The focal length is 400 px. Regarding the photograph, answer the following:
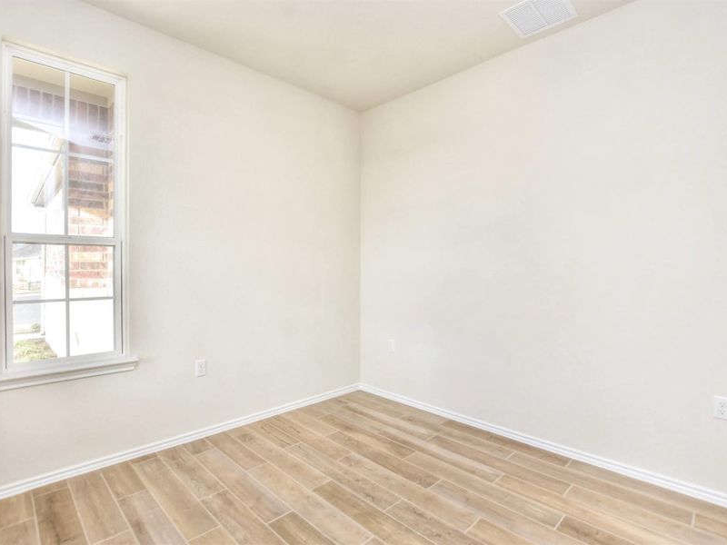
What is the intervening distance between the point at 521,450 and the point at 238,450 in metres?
1.84

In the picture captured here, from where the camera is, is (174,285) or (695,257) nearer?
(695,257)

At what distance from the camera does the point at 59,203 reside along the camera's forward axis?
2280 millimetres

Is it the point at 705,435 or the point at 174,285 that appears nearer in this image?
the point at 705,435

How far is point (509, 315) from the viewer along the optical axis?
2819 millimetres

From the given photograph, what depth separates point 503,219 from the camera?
2.84m

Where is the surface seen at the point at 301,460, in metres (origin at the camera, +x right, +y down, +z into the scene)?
(-0.38, 1.16, 2.48)

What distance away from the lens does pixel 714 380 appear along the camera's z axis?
6.65 feet

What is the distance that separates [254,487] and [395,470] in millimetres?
801

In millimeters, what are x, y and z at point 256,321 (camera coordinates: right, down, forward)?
(-829, 378, 3129)

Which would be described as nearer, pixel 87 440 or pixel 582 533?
pixel 582 533

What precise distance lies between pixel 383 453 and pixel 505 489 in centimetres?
77

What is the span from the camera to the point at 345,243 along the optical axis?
12.5 feet

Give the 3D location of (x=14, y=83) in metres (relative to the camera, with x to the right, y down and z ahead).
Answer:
(-1.86, -1.01, 2.16)

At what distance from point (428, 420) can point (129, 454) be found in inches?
80.9

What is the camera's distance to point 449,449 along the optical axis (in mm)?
2643

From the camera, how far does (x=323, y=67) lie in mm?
3032

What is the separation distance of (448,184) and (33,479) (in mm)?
3203

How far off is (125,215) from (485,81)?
2615 mm

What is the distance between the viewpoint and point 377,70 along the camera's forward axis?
3060 millimetres

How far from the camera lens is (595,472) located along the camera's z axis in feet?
7.63
